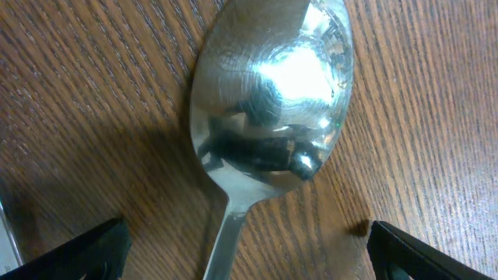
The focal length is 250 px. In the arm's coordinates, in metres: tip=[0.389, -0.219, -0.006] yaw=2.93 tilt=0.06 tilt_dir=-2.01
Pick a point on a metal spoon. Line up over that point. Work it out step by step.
Metal spoon: at (268, 85)
Going straight down, the gripper lands at: (246, 229)
Error right in the image ≈ 0.005 m
Error up in the image ≈ 0.055 m
Image right, in the arm's axes = (cos(yaw), sin(yaw)) = (cos(2.93), sin(2.93)) = (-0.978, 0.210)
Image up, in the arm's axes = (-sin(yaw), cos(yaw)) = (-0.210, -0.978)
Move = error right × image right + error up × image up = 0.005 × (-0.978, 0.210) + 0.055 × (-0.210, -0.978) = (-0.016, -0.053) m
Goal = tip + move = (0.389, -0.219) + (-0.016, -0.053) = (0.373, -0.272) m
Length of the move = √((-0.016)² + (-0.053)²) = 0.055 m
Already lined up (within 0.02 m)? 0.055 ≥ 0.02, so no
